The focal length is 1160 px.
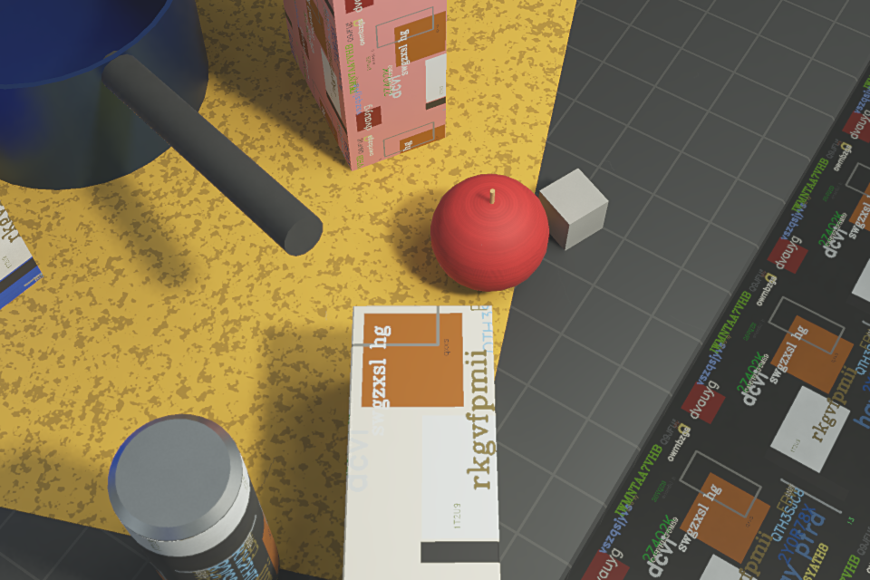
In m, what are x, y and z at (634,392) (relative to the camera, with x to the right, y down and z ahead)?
(0.107, 0.055, 0.620)

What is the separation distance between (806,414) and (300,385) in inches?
46.45

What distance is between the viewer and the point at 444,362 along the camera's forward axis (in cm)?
54.0

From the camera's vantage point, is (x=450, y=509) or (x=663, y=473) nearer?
(x=450, y=509)

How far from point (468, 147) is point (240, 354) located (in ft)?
0.62

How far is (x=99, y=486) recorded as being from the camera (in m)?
0.59

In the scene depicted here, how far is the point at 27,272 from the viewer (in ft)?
2.10

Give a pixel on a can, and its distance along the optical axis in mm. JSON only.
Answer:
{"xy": [191, 502], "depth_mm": 449}

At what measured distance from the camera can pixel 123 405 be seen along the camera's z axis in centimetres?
61.6

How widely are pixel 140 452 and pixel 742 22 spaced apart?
0.49 meters

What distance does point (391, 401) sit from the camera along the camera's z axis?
20.89 inches

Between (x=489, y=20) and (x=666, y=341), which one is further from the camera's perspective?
(x=489, y=20)

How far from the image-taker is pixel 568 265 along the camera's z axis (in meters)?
0.66

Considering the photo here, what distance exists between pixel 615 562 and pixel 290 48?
1.00m

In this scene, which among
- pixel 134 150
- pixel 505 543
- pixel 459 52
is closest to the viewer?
pixel 505 543

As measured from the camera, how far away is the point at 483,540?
1.633ft

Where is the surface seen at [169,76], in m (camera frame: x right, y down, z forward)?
(-0.151, -0.121, 0.660)

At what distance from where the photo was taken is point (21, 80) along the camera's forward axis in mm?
722
